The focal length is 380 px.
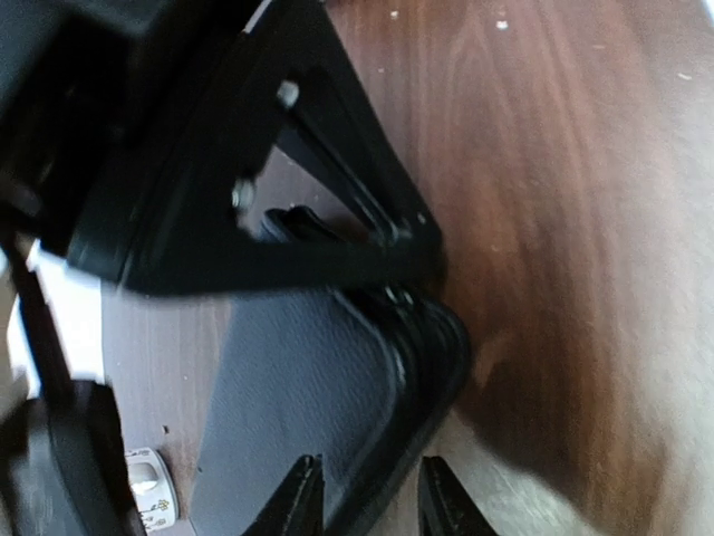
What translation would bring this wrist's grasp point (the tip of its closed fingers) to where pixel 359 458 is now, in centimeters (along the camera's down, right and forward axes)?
(-0.3, -0.3, 0.3)

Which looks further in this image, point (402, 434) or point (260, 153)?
point (402, 434)

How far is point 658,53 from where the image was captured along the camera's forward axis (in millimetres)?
75

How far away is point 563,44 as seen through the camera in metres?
0.10

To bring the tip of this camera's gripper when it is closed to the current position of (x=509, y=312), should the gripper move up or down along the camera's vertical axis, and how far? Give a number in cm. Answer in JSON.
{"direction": "up", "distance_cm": 4.3}

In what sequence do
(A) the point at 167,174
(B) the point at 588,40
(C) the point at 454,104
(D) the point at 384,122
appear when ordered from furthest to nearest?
(D) the point at 384,122 > (C) the point at 454,104 > (B) the point at 588,40 > (A) the point at 167,174

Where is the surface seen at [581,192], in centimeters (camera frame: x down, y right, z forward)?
(-2.5, 6.2, 9.5)

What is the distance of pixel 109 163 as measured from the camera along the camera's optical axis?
1.58 inches

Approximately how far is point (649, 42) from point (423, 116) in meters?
0.09

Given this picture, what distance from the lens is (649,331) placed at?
0.266 ft

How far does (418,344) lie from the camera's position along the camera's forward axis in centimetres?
9.3

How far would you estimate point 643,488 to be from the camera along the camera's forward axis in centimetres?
7.7

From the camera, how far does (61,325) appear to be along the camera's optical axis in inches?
18.52

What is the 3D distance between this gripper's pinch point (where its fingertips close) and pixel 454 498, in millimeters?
31

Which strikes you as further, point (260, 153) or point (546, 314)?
point (546, 314)

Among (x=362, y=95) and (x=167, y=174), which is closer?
(x=167, y=174)

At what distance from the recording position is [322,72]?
6.7 centimetres

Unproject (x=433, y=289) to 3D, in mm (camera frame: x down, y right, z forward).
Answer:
(4, 23, 127)

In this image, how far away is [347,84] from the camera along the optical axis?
0.07 metres

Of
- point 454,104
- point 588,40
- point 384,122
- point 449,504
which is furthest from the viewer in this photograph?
point 384,122

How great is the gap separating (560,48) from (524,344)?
0.10 m

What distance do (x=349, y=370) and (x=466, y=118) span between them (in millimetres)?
91

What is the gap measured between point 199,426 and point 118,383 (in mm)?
282

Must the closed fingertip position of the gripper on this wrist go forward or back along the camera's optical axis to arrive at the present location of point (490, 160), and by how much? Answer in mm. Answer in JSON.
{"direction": "forward", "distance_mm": 20}

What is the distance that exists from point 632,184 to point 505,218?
41mm

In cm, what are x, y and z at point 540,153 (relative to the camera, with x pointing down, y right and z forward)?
(-3.8, 5.3, 10.3)

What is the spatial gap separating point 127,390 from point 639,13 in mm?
544
